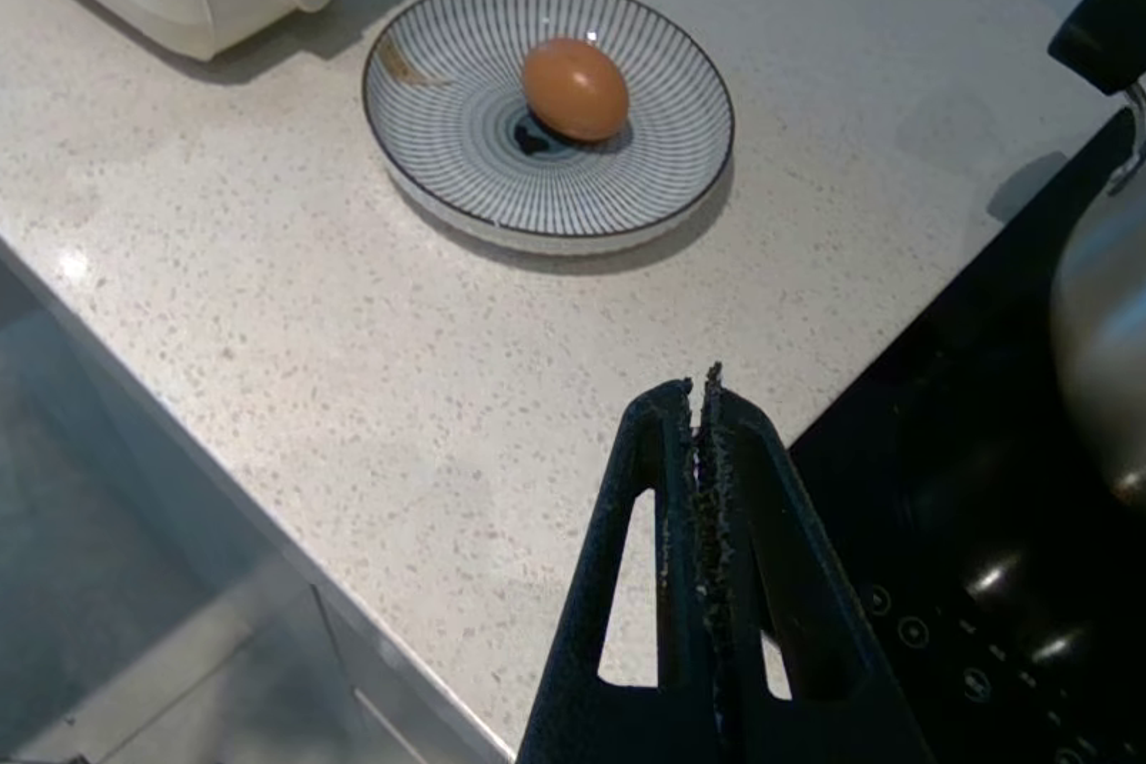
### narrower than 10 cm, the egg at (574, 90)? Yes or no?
Yes

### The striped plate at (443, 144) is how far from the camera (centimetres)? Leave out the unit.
44.9

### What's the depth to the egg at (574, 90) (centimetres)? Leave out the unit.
43.7

